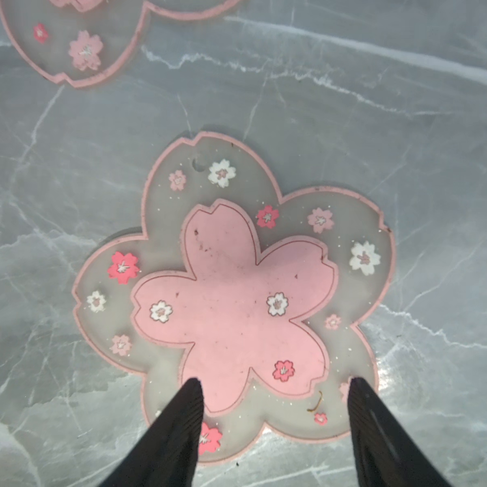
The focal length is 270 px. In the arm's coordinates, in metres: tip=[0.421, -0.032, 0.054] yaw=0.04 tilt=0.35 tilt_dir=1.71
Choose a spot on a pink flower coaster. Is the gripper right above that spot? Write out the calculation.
Pink flower coaster: at (233, 298)
Spot straight below the gripper: (280, 336)
Error right in the picture ≈ -0.023 m
Error up in the picture ≈ 0.018 m
Picture right, in the arm's axes = (cos(yaw), sin(yaw)) = (cos(0.04), sin(0.04)) = (0.999, 0.040)
Picture up, in the arm's axes = (-sin(yaw), cos(yaw)) = (-0.040, 0.999)
Move = error right × picture right + error up × picture up = -0.023 × (0.999, 0.040) + 0.018 × (-0.040, 0.999) = (-0.024, 0.017) m
New position = tip + move = (0.421, -0.032) + (-0.024, 0.017) = (0.397, -0.015) m
Length of the move = √((-0.024)² + 0.017²) = 0.029 m
Lined up (within 0.02 m)? 0.029 ≥ 0.02, so no
